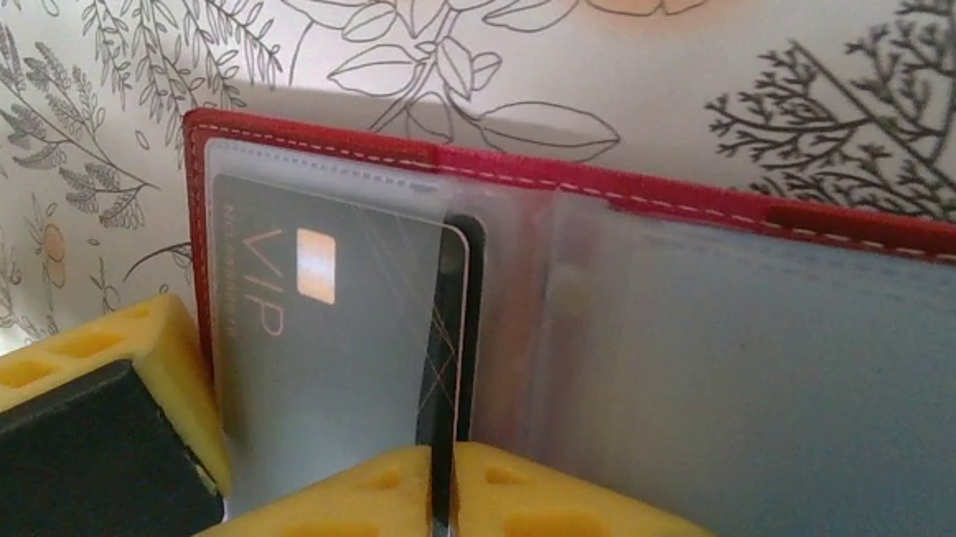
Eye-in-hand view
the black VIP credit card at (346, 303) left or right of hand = left
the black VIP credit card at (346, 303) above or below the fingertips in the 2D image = above
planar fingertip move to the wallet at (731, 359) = right by 3 cm / up by 2 cm
